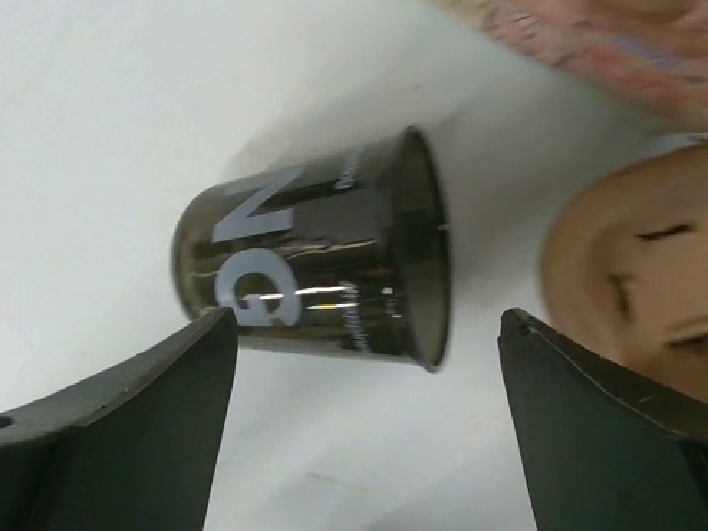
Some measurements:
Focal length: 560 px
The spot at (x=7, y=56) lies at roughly 25.9 cm from the camera.
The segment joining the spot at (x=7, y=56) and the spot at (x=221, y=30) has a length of 10.5 cm.
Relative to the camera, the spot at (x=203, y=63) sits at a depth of 24.4 cm.
